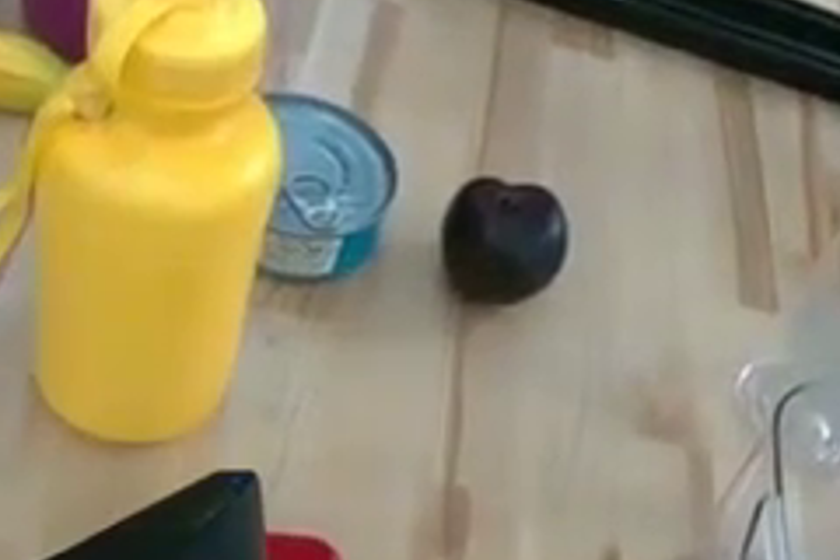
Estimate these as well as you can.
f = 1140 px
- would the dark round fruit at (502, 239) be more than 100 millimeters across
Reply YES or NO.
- NO
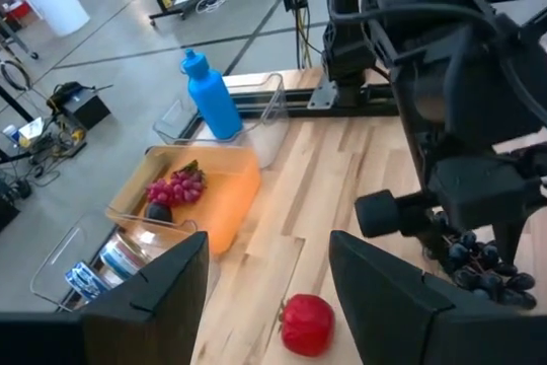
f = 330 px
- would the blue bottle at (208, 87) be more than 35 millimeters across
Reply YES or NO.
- YES
